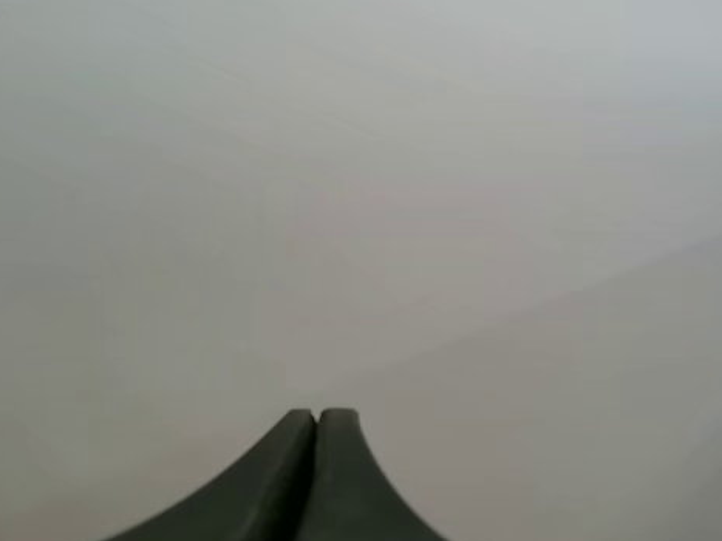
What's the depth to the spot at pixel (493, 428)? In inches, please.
17.2 in
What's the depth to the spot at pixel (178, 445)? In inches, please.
17.6 in
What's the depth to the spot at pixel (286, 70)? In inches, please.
14.1 in
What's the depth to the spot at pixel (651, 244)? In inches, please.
15.3 in
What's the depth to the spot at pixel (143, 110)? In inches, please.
14.5 in
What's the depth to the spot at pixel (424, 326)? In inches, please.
16.2 in
